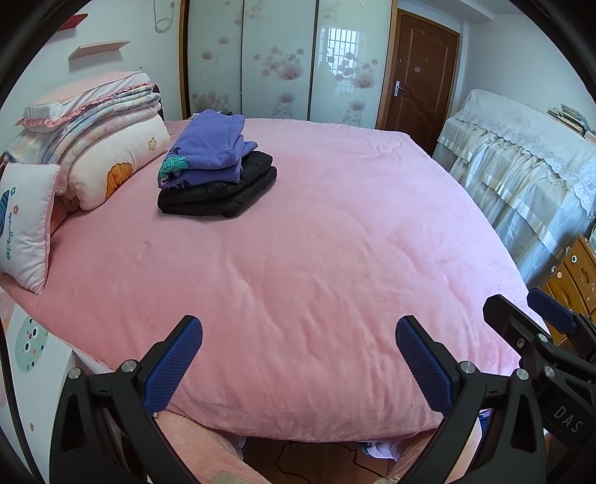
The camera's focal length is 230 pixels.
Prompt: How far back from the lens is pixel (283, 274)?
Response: 487 millimeters

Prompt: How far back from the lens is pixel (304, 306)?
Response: 433 millimeters

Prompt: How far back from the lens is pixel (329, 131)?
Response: 1231 millimeters

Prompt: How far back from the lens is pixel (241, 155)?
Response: 559 millimeters

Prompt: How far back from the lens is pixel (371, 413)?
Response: 291 millimeters

